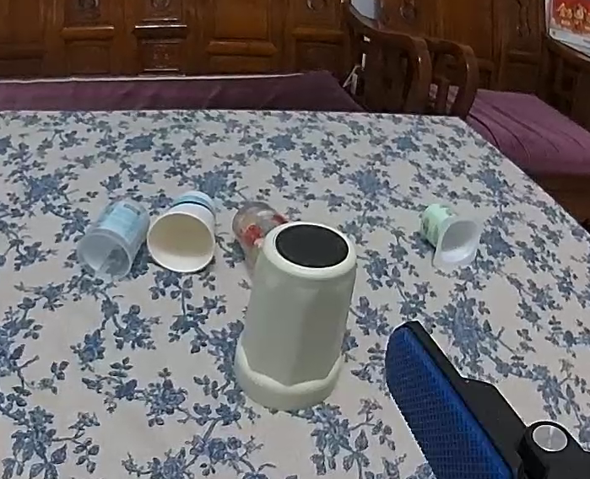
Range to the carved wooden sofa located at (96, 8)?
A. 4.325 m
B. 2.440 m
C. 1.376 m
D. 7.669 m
C
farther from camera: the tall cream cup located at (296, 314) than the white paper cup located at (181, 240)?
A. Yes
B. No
B
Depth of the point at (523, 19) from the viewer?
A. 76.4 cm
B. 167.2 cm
B
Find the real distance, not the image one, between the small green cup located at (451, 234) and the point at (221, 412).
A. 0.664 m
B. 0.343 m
B
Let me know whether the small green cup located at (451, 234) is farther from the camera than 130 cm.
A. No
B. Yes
A
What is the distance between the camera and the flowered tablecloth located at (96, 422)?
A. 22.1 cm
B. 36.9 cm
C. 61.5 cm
B
